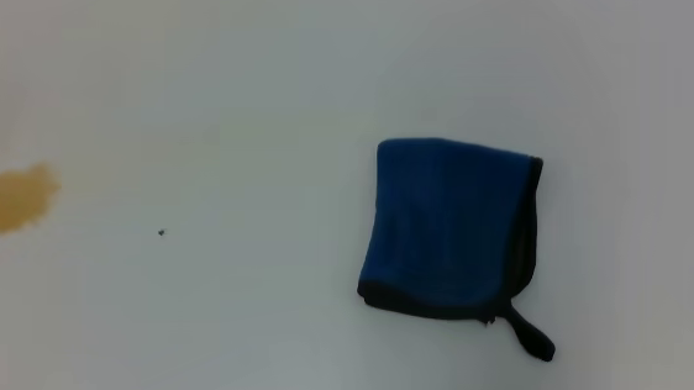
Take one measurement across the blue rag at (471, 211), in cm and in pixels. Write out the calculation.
Physical size ≈ 12.1 cm
Edges: (456, 319), (481, 145)
Apparent size = √((481 − 456)² + (319 − 145)²) = 176 px
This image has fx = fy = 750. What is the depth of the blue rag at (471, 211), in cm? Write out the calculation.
Depth = focal length × physical size / apparent size = 750 × 12.1 / 176 = 51.6 cm
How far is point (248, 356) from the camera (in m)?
0.487
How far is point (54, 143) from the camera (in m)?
0.547
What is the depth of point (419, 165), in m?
0.506
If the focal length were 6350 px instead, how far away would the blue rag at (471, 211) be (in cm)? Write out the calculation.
Depth = focal length × physical size / apparent size = 6350 × 12.1 / 176 = 436.6 cm
